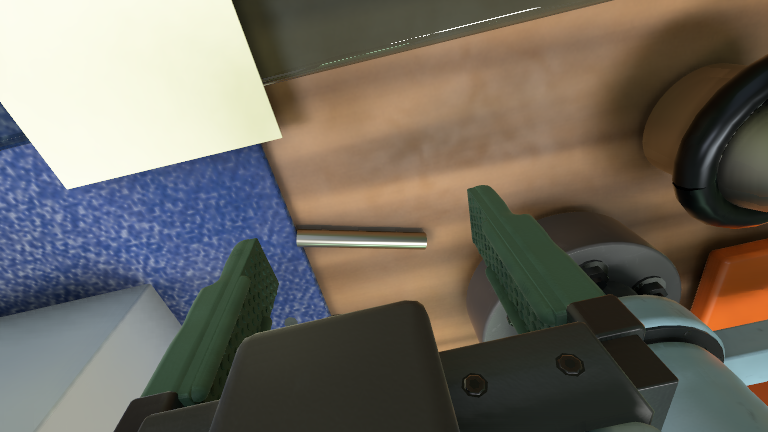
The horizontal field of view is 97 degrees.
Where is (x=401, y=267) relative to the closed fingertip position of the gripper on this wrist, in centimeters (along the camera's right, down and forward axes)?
(2.2, 3.4, 13.7)

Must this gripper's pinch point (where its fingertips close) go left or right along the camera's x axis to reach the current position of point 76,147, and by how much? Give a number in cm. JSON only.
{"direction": "left", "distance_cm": 17.4}

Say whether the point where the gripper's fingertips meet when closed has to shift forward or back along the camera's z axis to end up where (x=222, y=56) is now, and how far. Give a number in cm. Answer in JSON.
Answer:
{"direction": "forward", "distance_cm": 2.7}

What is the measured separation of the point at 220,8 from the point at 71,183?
0.145m

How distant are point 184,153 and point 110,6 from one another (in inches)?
3.06

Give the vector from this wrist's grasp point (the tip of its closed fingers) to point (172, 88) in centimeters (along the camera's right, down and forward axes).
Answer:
(-11.1, -8.1, 3.3)

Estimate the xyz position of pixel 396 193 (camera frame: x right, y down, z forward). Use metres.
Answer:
(0.009, -0.017, 0.260)

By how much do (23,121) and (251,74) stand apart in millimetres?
132

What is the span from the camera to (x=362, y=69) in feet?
0.706

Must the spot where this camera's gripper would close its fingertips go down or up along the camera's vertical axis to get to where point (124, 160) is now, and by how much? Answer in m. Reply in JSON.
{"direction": "up", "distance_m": 0.044}

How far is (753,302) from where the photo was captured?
12.47 inches

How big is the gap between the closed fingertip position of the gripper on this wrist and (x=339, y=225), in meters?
0.115

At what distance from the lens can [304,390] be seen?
0.147ft

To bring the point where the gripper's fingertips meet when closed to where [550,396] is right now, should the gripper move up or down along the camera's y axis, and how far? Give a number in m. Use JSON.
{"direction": "down", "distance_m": 0.021}

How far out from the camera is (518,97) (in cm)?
23.2

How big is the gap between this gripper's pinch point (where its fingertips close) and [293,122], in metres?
0.114

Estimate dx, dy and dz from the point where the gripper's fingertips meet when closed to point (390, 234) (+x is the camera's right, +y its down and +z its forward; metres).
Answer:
(0.012, 0.004, 0.109)

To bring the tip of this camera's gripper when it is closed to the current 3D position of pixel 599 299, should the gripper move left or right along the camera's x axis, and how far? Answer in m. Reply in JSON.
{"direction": "right", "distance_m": 0.060}

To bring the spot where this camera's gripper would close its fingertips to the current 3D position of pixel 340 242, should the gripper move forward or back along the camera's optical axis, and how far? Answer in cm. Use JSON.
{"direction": "forward", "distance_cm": 10.3}

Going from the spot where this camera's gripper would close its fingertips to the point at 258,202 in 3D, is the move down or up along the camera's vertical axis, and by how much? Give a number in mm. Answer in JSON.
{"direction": "up", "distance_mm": 20}
